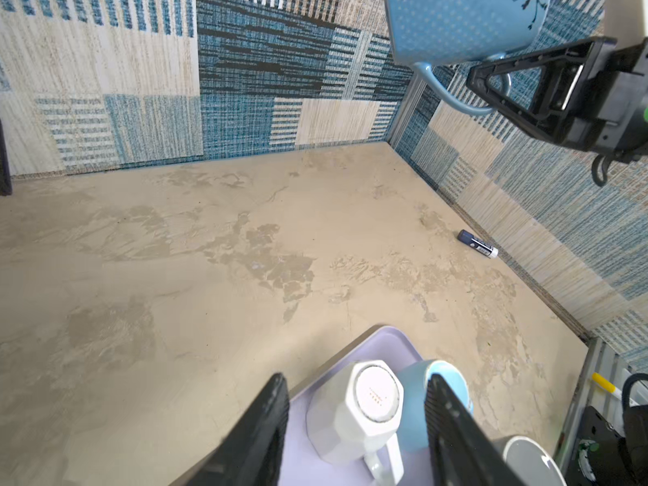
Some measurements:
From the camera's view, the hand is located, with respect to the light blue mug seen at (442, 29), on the left.
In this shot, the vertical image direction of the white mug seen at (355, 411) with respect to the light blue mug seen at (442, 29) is down.
